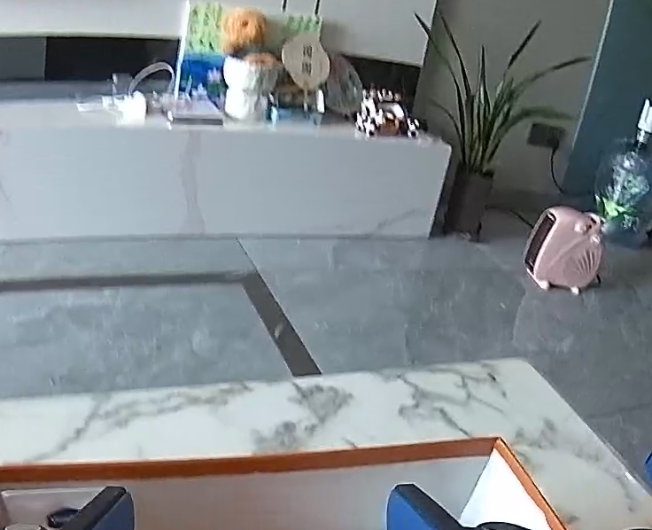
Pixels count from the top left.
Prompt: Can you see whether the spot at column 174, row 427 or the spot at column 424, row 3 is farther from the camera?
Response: That's the spot at column 424, row 3.

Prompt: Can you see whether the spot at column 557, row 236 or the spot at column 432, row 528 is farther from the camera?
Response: That's the spot at column 557, row 236.

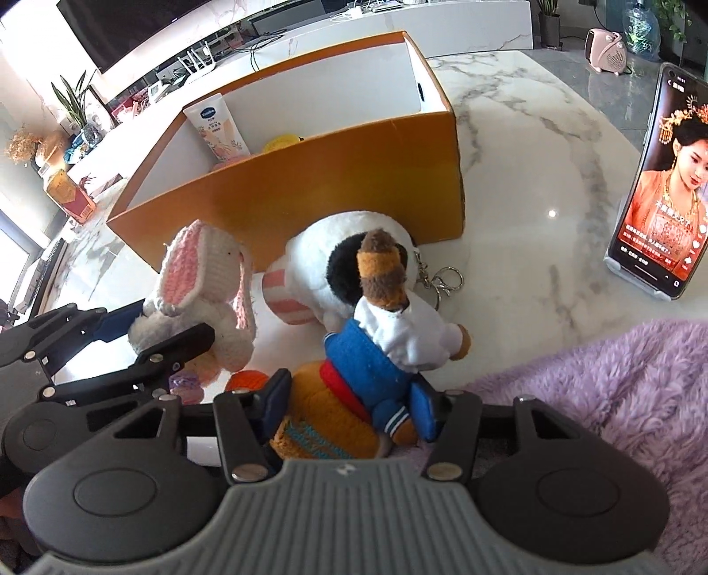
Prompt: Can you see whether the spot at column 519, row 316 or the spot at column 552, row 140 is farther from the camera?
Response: That's the spot at column 552, row 140.

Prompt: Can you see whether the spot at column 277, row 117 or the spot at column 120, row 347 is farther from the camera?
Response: That's the spot at column 277, row 117.

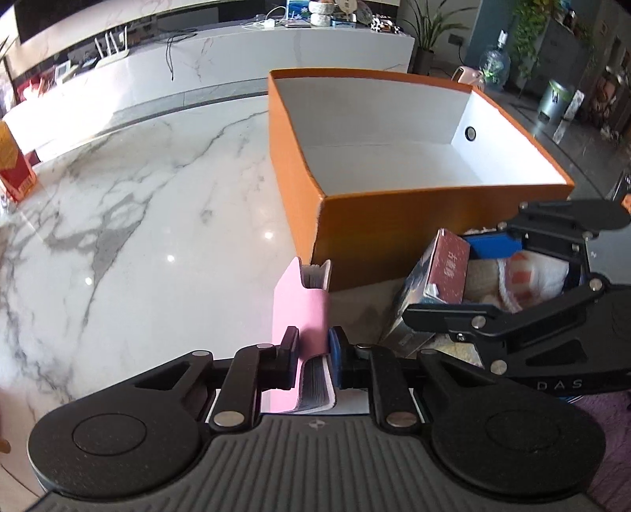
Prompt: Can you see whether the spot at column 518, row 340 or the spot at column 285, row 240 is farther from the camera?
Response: That's the spot at column 285, row 240.

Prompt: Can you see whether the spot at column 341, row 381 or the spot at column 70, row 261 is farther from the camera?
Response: That's the spot at column 70, row 261.

